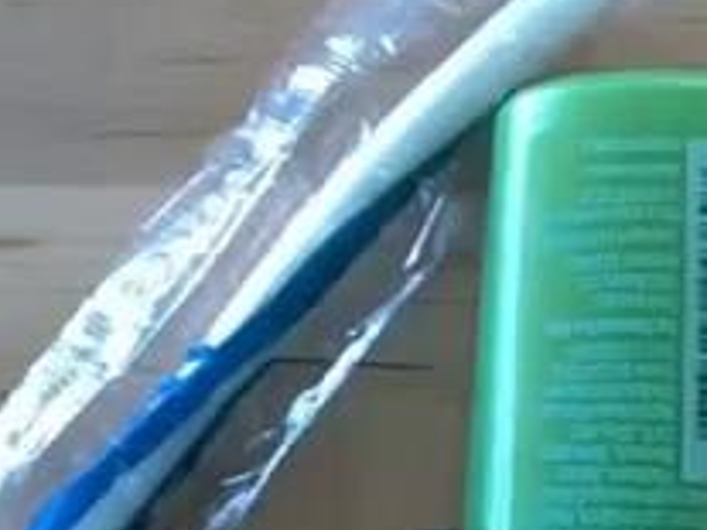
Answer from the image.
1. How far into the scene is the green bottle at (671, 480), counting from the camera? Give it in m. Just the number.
0.088
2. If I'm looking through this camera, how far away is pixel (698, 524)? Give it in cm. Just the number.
8.6
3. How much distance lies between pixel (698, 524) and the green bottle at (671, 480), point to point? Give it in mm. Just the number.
4
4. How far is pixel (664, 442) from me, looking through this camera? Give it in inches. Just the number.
3.5
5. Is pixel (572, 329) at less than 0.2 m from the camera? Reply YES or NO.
YES
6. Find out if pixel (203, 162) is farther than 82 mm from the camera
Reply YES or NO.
YES
